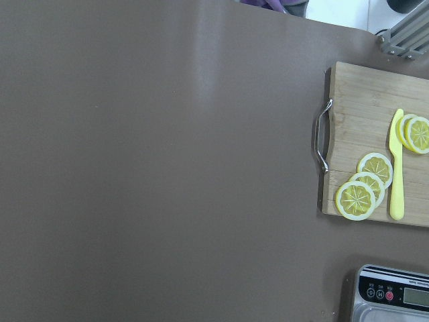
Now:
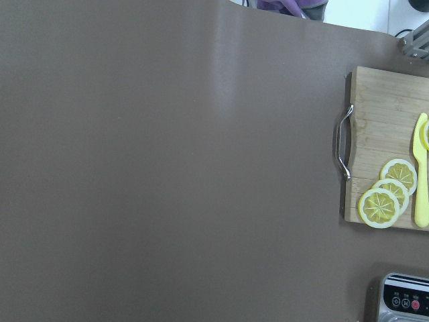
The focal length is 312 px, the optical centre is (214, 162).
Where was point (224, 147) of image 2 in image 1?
[204, 138]
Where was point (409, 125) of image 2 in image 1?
[385, 120]
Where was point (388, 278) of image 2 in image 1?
[363, 270]
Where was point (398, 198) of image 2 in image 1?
[374, 191]
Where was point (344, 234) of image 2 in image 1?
[322, 226]
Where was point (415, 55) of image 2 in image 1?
[392, 52]
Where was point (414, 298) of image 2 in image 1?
[388, 289]
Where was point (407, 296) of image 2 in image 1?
[382, 287]
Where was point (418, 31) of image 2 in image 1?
[396, 28]
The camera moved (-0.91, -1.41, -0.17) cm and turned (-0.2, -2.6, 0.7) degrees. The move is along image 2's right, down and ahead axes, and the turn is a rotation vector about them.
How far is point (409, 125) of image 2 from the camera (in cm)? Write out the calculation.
Match in image 1: (385, 120)
Lens distortion: small
Corrected for the turn = (385, 120) rotated by (0.2, 2.6, -0.7) degrees = (403, 116)
Disparity in y = 116 - 125 = -9 px, too small to triangulate
Depth: about 47.3 cm
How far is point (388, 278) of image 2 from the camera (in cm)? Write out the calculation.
Match in image 1: (363, 270)
Lens distortion: small
Corrected for the turn = (363, 270) rotated by (0.2, 2.6, -0.7) degrees = (382, 269)
Disparity in y = 269 - 278 = -9 px, too small to triangulate
Depth: about 43.3 cm
